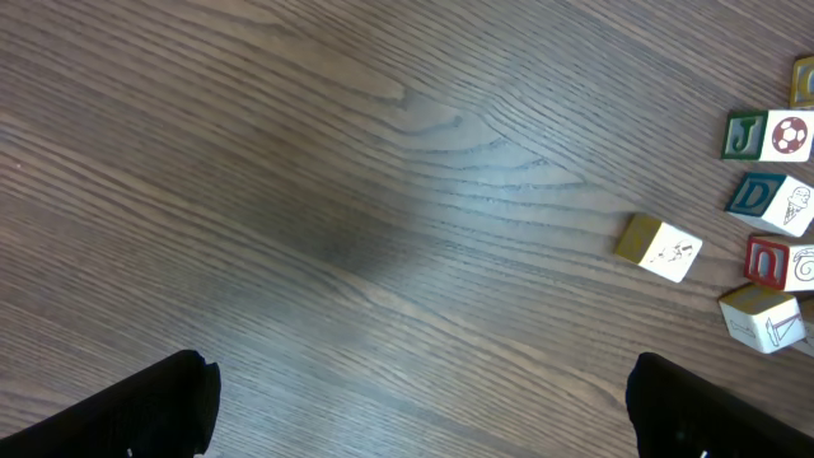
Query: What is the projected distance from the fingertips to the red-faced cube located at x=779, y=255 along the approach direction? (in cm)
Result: 16.1 cm
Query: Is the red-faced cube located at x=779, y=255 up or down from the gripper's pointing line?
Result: down
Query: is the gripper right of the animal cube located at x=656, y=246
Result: nope
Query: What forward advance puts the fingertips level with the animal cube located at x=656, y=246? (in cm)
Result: 15.0 cm
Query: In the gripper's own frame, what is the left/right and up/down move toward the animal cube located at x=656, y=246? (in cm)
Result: 15.2 cm to the right and 4.7 cm down
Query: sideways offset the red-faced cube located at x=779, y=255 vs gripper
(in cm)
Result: 24.0 cm to the right
